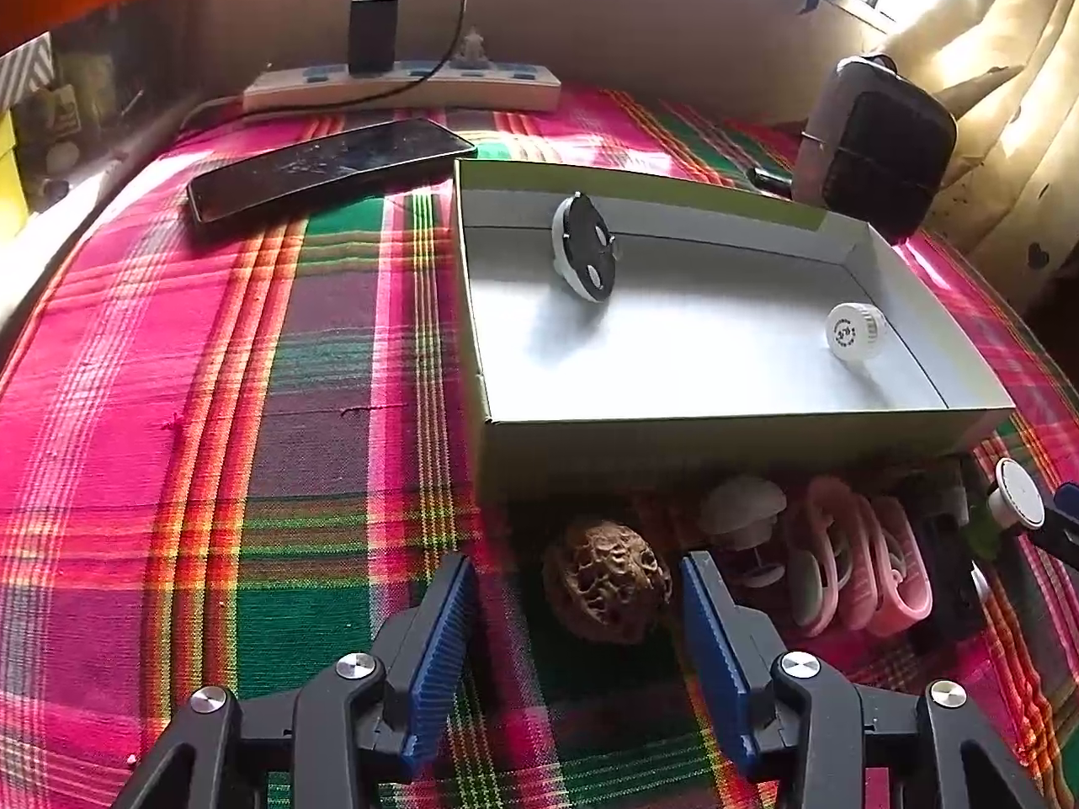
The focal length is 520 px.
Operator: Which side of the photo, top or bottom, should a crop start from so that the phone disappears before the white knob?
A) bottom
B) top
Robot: B)
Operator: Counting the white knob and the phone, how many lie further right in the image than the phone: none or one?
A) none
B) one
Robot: B)
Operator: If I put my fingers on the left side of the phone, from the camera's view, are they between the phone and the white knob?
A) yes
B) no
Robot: B)
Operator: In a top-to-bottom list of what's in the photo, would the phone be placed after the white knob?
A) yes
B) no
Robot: B)
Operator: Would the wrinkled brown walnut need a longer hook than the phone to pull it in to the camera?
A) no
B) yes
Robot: A)
